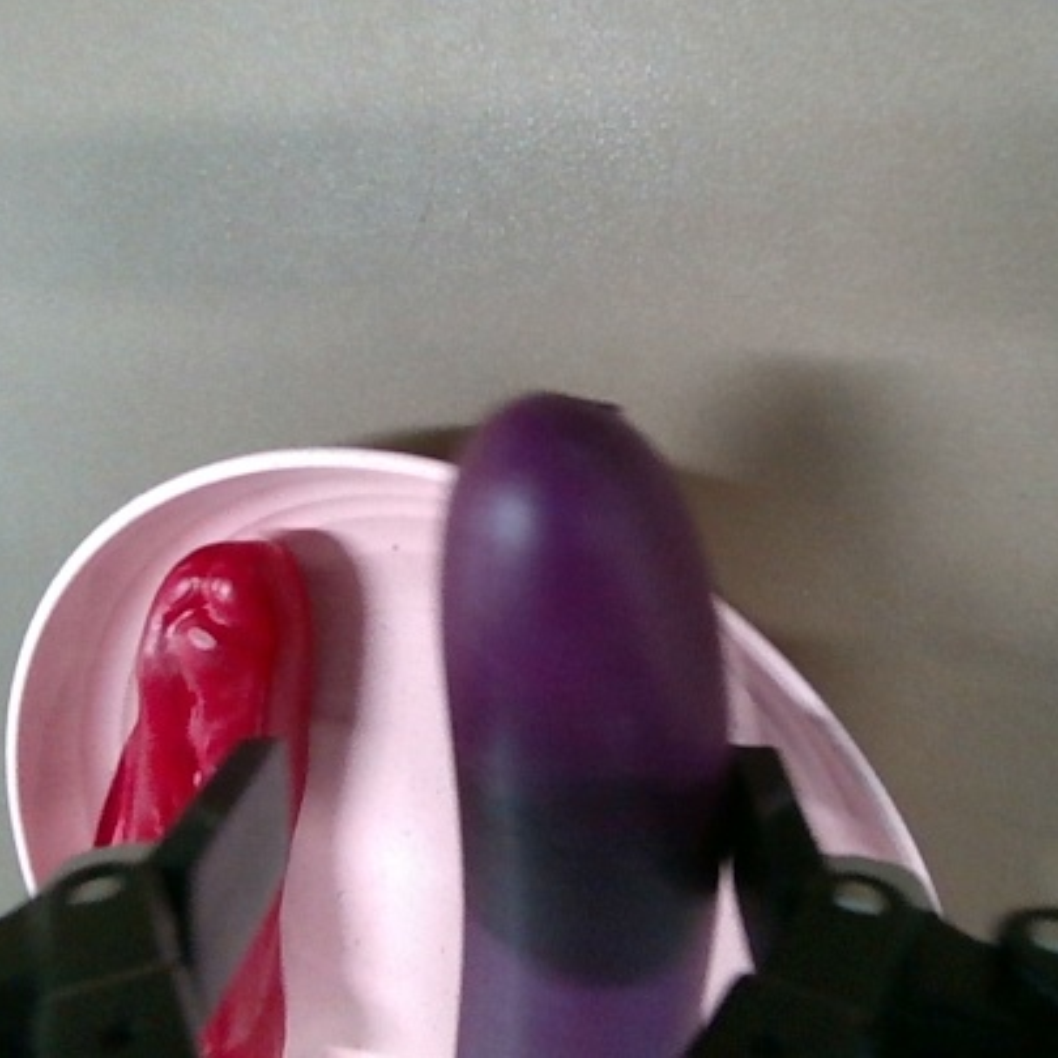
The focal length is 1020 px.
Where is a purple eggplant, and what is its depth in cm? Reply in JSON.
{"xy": [581, 625], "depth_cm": 11.7}
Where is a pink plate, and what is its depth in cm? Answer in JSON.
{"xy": [372, 894], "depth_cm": 21.9}
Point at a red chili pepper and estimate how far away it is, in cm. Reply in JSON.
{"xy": [228, 633], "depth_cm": 18.1}
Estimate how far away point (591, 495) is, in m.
0.12
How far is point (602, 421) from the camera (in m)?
0.12
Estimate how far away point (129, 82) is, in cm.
19.3
